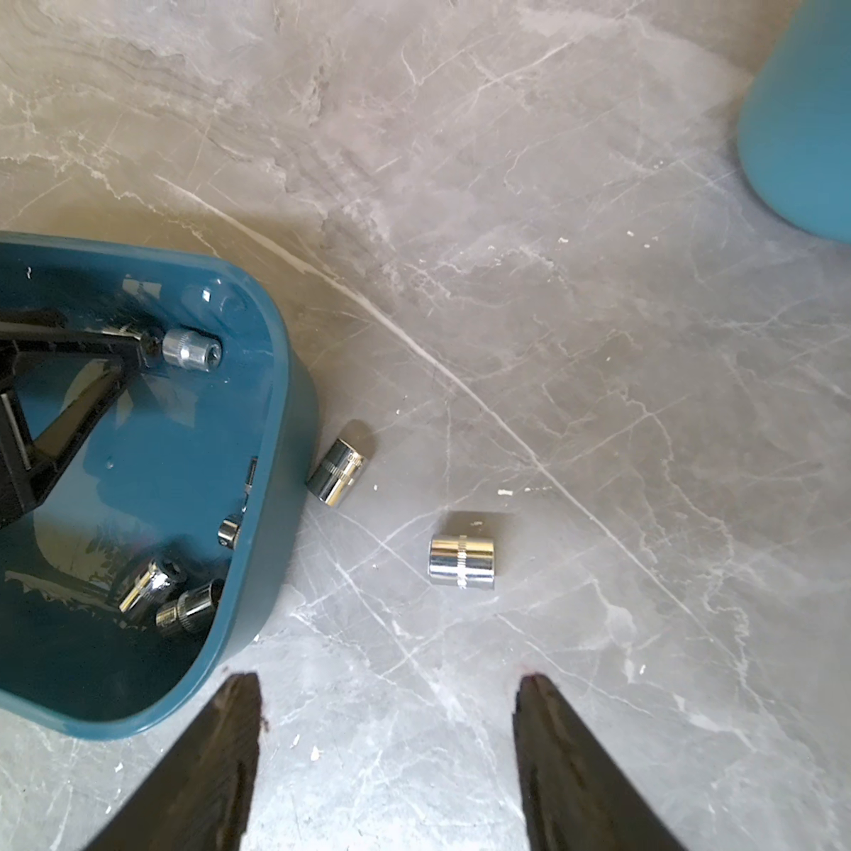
<question>What's the planar correction from the current tool axis to the silver socket at pixel 191,349 (cm)? Use a full sentence.</question>
<answer>The move is 9.2 centimeters to the left and 1.4 centimeters up.</answer>
<question>Is the shiny metal socket at pixel 460,557 at a distance of less than 5.4 centimeters from the tips of the gripper fingers?</question>
<answer>no</answer>
<question>how much distance between gripper fingers and the dark teal storage box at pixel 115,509
Measure in cm. Use a full sentence.</question>
<answer>The fingertips are 20.3 centimeters from the dark teal storage box.</answer>
